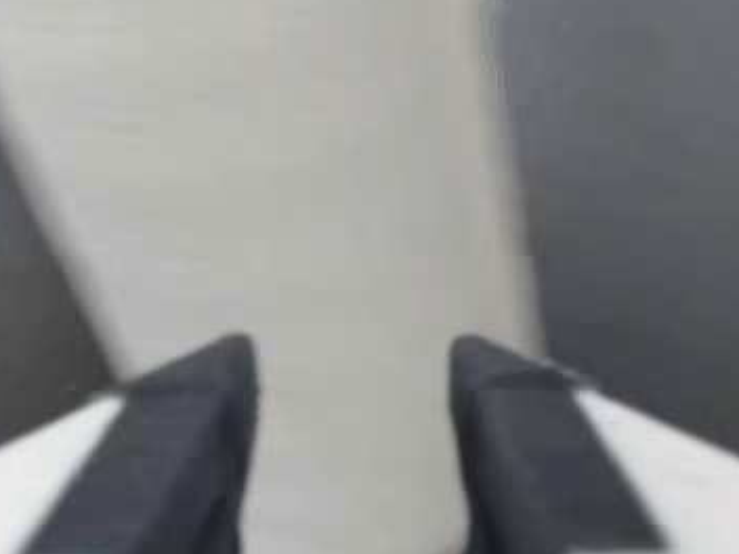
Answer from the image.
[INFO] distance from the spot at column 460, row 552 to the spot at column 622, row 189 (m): 0.19
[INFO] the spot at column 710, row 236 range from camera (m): 0.56
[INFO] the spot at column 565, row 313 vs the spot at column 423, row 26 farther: spot at column 565, row 313
